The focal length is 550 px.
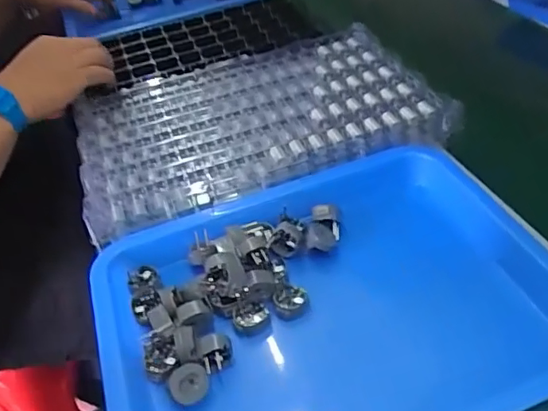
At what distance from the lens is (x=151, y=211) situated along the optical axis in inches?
19.66

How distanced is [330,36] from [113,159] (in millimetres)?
319

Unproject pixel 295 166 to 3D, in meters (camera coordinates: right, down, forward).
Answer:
(0.020, -0.037, 0.515)

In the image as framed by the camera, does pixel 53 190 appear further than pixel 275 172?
Yes

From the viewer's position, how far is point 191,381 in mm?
379

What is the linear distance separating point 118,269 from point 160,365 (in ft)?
0.320

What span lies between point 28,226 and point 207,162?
0.269 m

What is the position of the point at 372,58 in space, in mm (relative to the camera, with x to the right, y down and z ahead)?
(117, -174, 641)

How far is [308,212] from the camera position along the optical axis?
500 millimetres

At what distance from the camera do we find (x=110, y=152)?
0.578 m

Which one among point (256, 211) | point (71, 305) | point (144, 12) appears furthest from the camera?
point (144, 12)

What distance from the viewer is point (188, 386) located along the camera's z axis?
14.77 inches

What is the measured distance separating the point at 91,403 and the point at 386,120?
727 millimetres

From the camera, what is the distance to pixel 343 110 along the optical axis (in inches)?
21.93

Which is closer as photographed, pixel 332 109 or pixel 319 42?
pixel 332 109

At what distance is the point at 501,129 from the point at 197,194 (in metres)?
0.707

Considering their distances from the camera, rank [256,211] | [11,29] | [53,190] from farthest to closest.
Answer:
[11,29] > [53,190] > [256,211]

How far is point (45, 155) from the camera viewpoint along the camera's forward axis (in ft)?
2.053

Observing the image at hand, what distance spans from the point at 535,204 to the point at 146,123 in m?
0.809

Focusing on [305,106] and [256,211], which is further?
[305,106]

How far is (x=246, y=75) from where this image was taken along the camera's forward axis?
664 millimetres

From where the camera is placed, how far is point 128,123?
0.616 m

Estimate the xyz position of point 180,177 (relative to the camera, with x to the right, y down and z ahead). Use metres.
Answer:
(-0.090, -0.027, 0.527)
